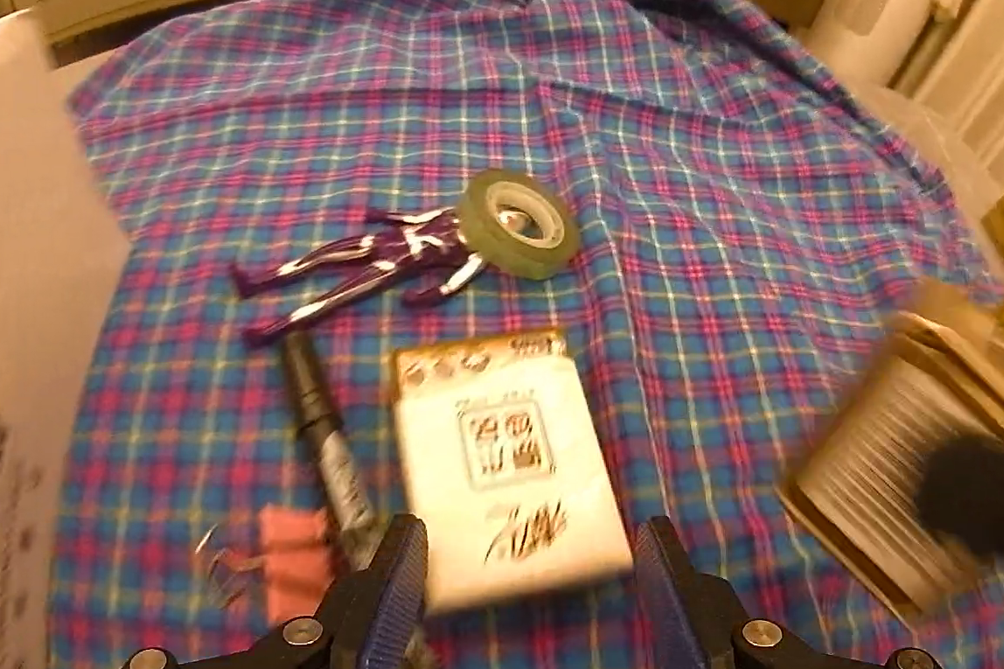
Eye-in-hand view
Verify: width of the flat white packet > 30 millimeters? Return a boolean.
Answer:
true
What's the depth of the flat white packet in this frame?
Answer:
134 millimeters
